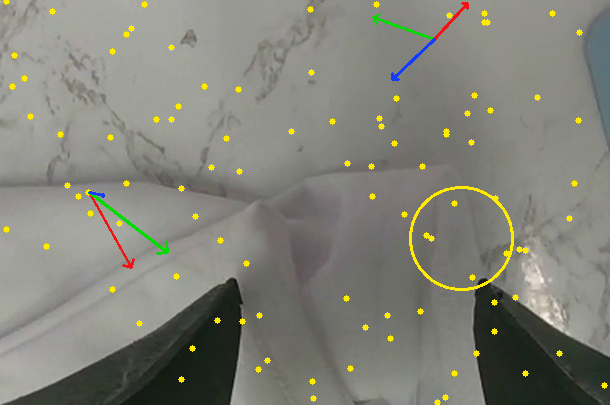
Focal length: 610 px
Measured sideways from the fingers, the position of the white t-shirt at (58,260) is 3.8 inches left.
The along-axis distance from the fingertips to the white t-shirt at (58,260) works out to 1.4 inches.
